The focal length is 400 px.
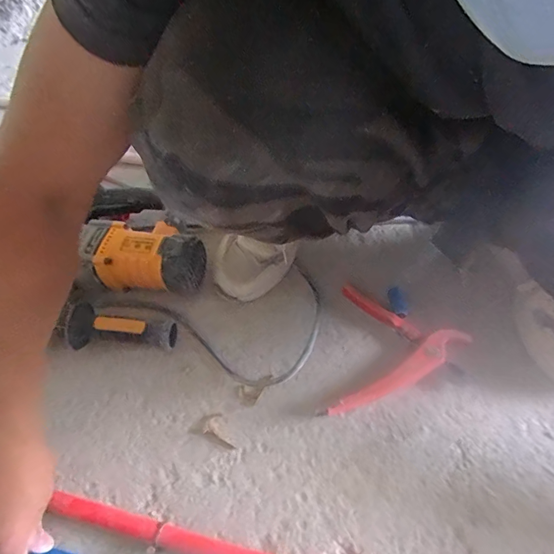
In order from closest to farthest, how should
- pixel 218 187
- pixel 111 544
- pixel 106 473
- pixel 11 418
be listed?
pixel 218 187 → pixel 11 418 → pixel 111 544 → pixel 106 473

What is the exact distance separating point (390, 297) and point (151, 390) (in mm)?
354

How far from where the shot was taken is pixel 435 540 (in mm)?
406

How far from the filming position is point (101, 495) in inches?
17.39

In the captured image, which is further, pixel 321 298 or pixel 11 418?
pixel 321 298

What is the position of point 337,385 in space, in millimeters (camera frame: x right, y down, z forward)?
(78, 139, 508)

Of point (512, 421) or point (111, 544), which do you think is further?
point (512, 421)

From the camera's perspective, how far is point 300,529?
0.418m

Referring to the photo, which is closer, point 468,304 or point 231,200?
point 231,200

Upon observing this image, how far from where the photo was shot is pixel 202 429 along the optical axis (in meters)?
0.483

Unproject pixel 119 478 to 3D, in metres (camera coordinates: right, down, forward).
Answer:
(-0.179, 0.229, 0.454)

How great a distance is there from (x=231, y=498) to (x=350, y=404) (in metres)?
0.169

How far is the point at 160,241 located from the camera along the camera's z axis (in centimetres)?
56.3

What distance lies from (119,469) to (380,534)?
295 mm

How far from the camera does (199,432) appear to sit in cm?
48.1

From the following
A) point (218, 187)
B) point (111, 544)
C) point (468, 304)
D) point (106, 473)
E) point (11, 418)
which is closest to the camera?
point (218, 187)

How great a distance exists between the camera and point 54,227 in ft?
1.017

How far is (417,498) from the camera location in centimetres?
43.1

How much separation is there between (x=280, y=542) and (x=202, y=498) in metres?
0.095

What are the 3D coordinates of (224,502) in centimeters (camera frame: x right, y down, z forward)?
(-5.8, 24.6, 43.5)

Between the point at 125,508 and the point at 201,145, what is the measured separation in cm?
41.5

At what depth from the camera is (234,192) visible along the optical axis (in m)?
0.207

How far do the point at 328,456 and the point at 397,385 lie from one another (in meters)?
0.122
